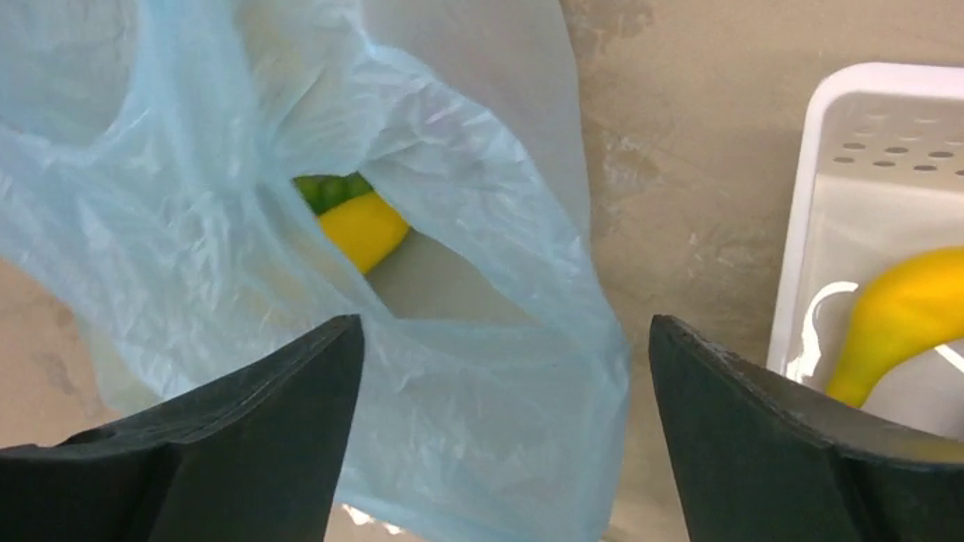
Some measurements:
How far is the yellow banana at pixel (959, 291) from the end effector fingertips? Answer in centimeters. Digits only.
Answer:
17.5
